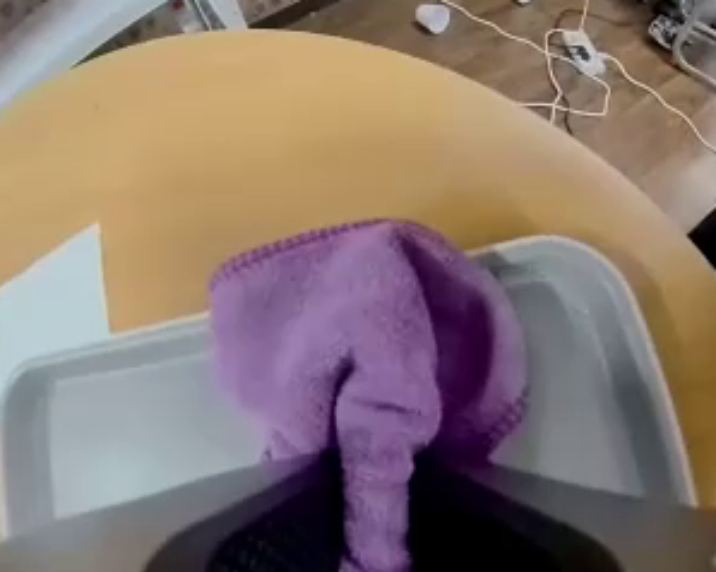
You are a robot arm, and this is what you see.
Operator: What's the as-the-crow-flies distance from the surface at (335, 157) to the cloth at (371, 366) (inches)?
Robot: 4.6 inches
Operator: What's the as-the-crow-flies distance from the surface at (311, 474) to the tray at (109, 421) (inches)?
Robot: 4.0 inches
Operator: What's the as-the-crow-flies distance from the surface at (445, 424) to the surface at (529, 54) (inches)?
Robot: 58.1 inches
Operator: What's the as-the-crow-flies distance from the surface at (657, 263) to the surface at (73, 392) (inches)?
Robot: 10.3 inches
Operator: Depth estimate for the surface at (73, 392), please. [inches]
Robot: 5.3 inches
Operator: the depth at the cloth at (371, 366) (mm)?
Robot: 93 millimetres
